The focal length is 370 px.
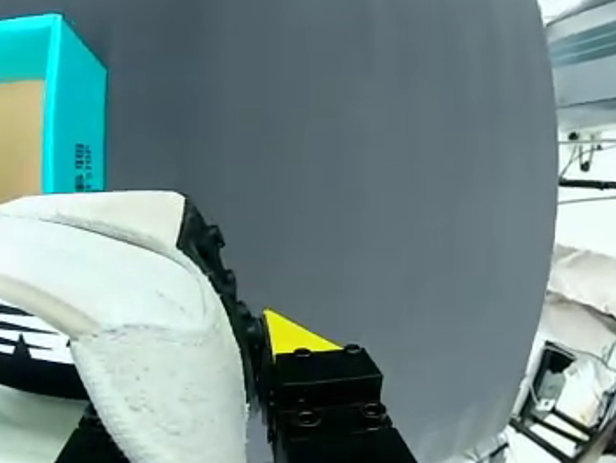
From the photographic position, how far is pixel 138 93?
1.024 feet

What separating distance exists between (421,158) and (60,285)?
0.415 m

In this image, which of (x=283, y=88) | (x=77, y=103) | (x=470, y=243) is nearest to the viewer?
(x=77, y=103)

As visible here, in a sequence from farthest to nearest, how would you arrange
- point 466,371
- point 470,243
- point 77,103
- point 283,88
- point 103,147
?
1. point 466,371
2. point 470,243
3. point 283,88
4. point 103,147
5. point 77,103

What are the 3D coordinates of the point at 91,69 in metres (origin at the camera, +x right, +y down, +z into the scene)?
(-0.178, -0.133, 0.247)

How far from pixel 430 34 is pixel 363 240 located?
0.884ft

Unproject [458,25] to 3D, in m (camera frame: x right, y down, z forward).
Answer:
(0.218, -0.263, 0.415)

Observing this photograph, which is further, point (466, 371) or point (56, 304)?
point (466, 371)

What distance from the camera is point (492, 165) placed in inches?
18.17

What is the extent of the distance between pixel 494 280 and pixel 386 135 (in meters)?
0.280

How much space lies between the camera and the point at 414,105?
40.8 centimetres

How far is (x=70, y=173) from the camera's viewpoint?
215 mm

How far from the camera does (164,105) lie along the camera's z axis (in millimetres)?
323

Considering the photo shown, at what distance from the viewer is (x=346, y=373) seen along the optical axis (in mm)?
89

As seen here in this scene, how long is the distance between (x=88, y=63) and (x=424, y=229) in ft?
1.312

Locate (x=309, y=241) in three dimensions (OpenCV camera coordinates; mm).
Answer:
(2, 11, 392)

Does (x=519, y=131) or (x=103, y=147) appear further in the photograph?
(x=519, y=131)

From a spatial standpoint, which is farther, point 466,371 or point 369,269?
point 466,371

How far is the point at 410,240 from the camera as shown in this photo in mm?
433

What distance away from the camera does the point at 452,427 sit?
537mm

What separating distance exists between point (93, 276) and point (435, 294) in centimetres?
45.3

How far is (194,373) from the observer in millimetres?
68

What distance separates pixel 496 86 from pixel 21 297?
553 millimetres
